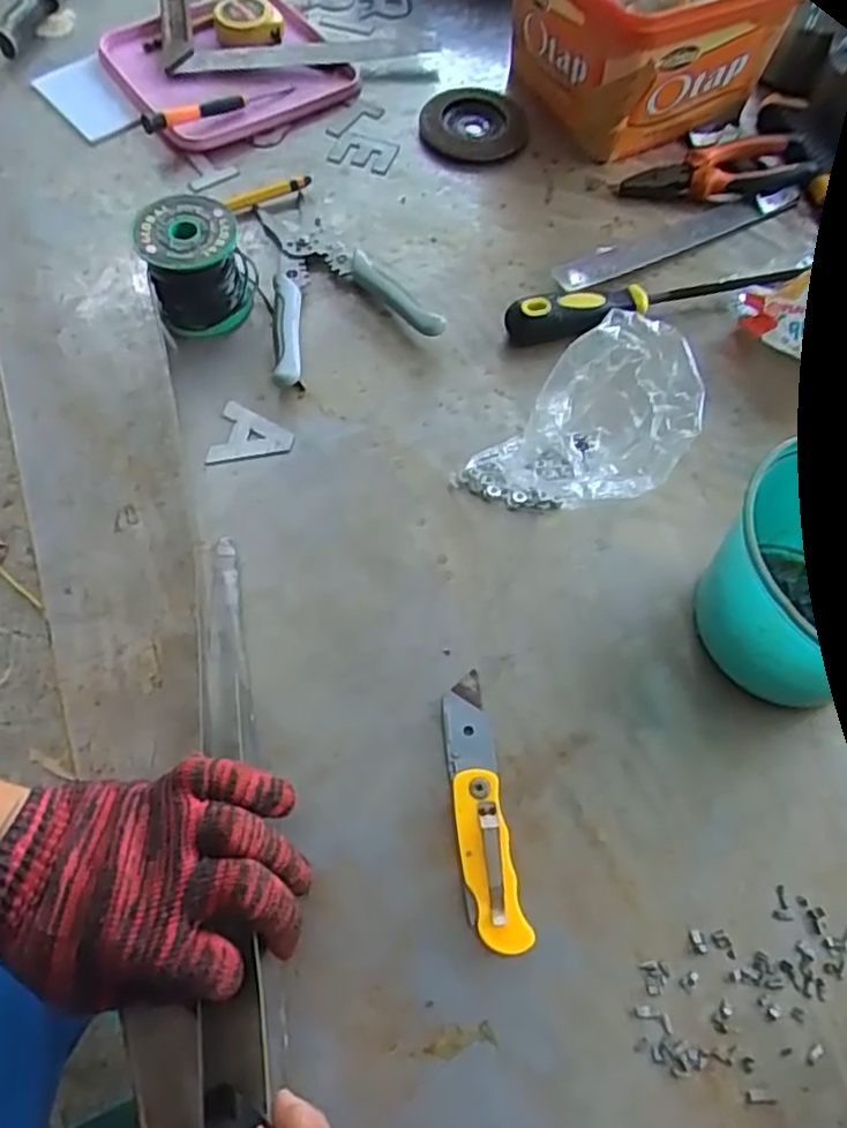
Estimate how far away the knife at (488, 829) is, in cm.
40.2
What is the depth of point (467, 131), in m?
0.664
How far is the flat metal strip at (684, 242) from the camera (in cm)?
61.5
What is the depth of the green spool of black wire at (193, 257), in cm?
53.4
